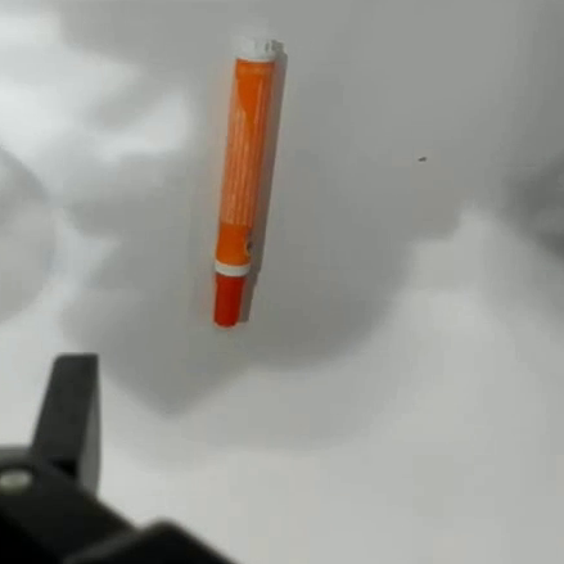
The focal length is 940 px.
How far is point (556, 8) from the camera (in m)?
0.38
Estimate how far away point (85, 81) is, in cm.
39.8
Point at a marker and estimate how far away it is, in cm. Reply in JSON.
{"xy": [247, 165], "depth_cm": 39.9}
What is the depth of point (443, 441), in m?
0.48
